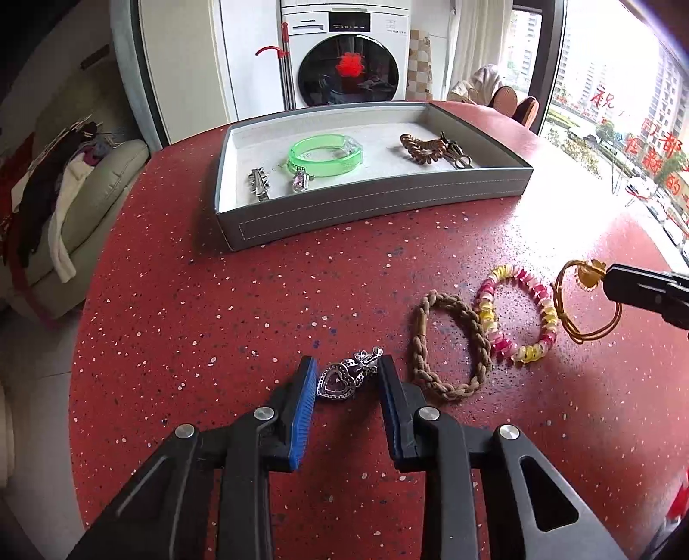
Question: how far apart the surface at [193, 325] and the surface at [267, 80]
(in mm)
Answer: It comes to 1297 millimeters.

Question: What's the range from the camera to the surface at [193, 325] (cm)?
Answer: It's roughly 14.6 centimeters from the lens.

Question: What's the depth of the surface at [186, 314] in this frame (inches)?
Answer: That's 5.9 inches.

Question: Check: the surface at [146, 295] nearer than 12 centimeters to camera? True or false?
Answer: False.

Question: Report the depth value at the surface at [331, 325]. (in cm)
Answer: Close to 14.5 centimeters.

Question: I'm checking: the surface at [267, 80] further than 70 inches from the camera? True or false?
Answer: False.

